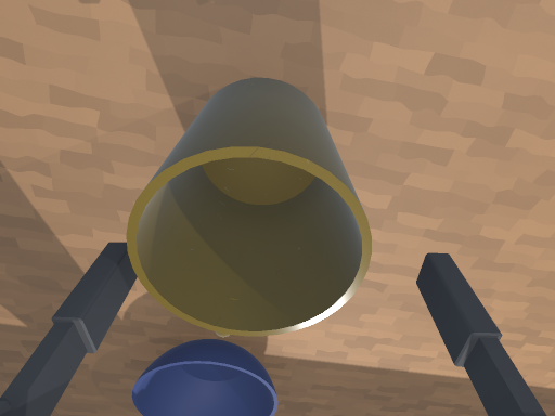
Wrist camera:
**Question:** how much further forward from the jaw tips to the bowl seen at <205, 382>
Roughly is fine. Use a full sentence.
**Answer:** To be level with the bowl seen at <205, 382>, the gripper must still advance 7 centimeters.

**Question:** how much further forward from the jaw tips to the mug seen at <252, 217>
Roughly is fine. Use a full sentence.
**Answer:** To be level with the mug seen at <252, 217>, the gripper must still advance 6 centimeters.

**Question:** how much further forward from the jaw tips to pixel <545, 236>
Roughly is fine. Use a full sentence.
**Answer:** To be level with pixel <545, 236>, the gripper must still advance 9 centimeters.

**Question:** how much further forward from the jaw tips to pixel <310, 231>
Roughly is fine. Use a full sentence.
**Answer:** To be level with pixel <310, 231>, the gripper must still advance 4 centimeters.

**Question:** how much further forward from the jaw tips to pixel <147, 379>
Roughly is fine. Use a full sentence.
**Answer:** To be level with pixel <147, 379>, the gripper must still advance 5 centimeters.

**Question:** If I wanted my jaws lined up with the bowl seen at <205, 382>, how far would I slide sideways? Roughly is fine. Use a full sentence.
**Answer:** To line the gripper up with the bowl seen at <205, 382>, it needs to move 7 centimeters left.

